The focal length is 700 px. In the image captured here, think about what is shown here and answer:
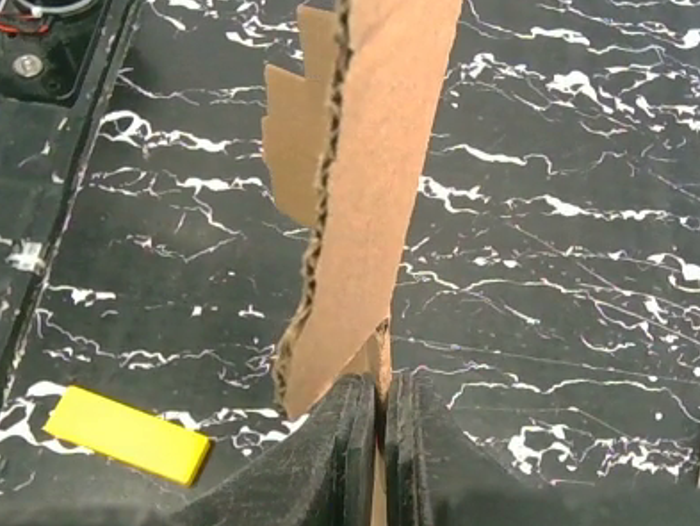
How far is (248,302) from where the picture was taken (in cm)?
47.0

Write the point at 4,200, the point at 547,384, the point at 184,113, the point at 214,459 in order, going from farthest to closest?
1. the point at 184,113
2. the point at 4,200
3. the point at 547,384
4. the point at 214,459

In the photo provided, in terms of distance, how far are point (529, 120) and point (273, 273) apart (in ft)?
0.799

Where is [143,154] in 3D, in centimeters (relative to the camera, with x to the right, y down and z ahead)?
(-14.5, -7.6, 51.7)

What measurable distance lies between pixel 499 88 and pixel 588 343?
0.740 feet

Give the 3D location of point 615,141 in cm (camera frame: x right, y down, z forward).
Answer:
(21.6, -9.9, 55.7)

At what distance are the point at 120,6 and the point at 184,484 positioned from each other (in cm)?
38.2

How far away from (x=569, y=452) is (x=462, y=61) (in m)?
0.326

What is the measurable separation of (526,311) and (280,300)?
0.556ft

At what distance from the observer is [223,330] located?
1.507 feet

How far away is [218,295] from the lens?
0.471 m

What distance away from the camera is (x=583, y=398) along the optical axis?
45.5 centimetres

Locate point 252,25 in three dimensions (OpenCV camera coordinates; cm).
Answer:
(-7.7, -18.8, 58.1)

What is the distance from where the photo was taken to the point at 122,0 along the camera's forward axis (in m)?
0.585

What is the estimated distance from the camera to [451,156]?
0.538 metres

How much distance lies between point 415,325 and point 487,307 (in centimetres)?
5.3

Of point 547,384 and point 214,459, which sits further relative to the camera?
point 547,384

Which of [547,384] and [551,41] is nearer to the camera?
[547,384]

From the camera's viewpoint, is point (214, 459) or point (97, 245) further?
point (97, 245)

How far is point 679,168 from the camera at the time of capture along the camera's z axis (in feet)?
1.807

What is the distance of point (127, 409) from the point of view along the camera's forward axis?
418mm

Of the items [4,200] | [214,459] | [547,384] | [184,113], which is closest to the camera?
[214,459]

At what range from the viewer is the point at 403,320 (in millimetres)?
472
